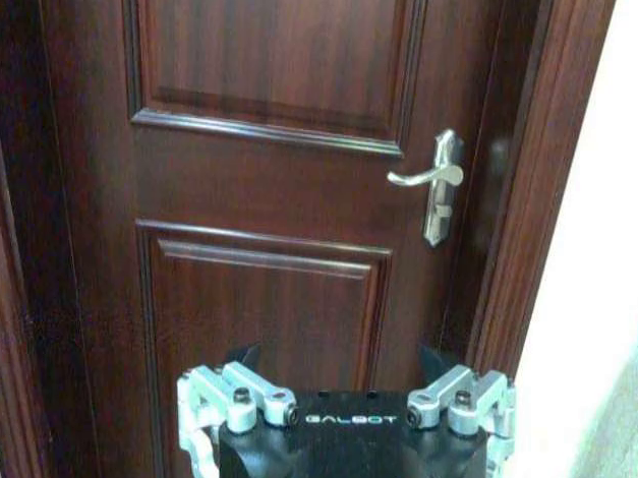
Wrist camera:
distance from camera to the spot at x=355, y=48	18.9 inches
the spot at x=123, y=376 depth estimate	24.6 inches
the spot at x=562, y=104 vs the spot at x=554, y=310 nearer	the spot at x=562, y=104
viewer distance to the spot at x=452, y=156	19.9 inches
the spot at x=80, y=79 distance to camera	19.2 inches
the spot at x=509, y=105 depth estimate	17.1 inches
